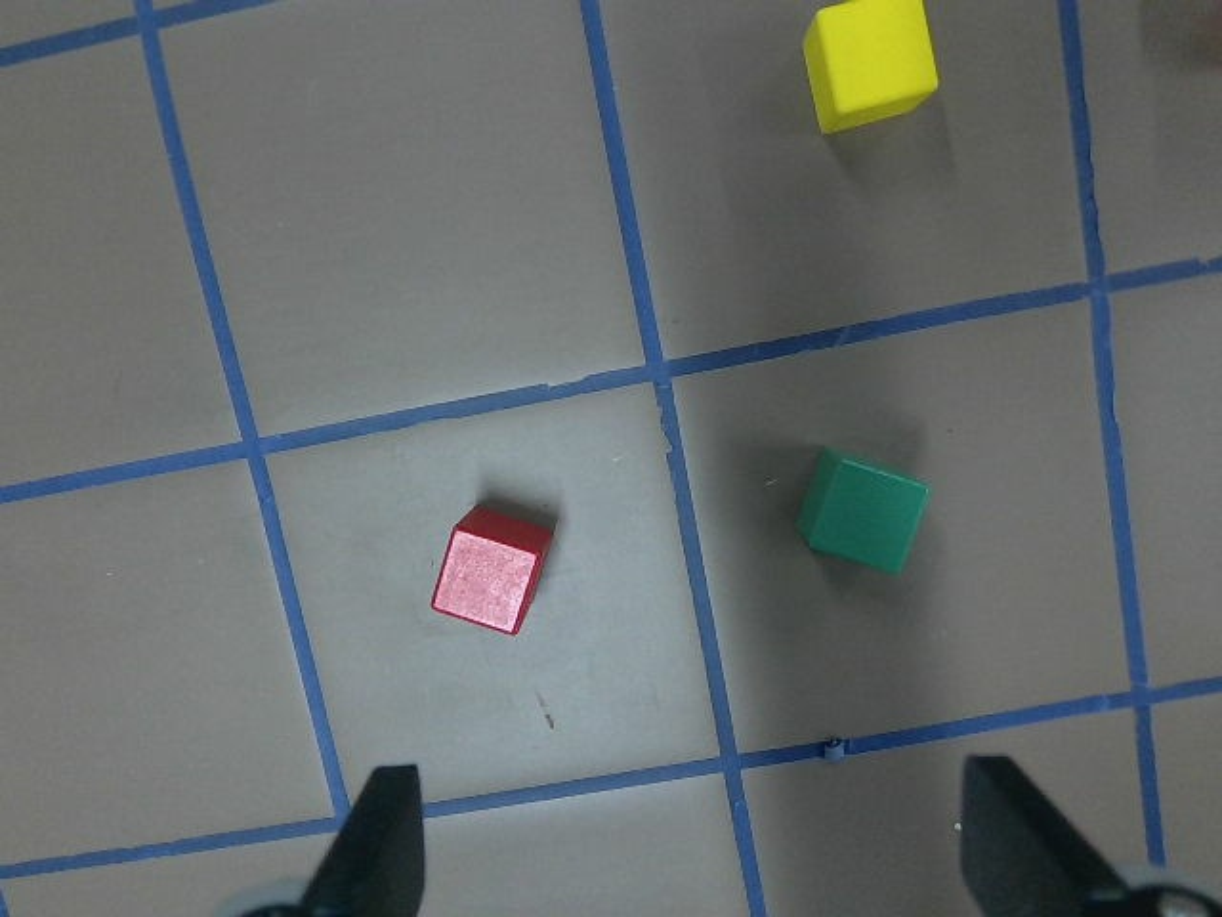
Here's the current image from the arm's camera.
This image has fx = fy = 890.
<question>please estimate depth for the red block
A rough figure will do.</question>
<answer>461 millimetres</answer>
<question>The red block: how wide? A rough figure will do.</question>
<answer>50 millimetres</answer>
